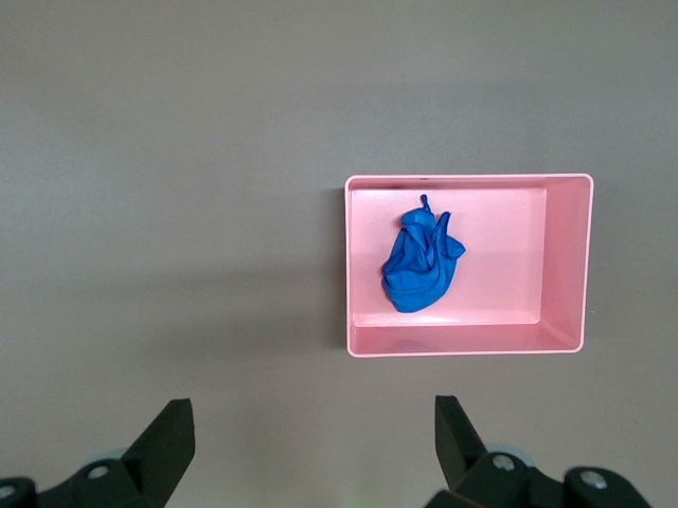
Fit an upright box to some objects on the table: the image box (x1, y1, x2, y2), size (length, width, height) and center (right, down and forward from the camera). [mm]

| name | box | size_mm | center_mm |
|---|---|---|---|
| pink plastic tray | [345, 175, 593, 357] | [329, 251, 72] | [176, 13, 593] |

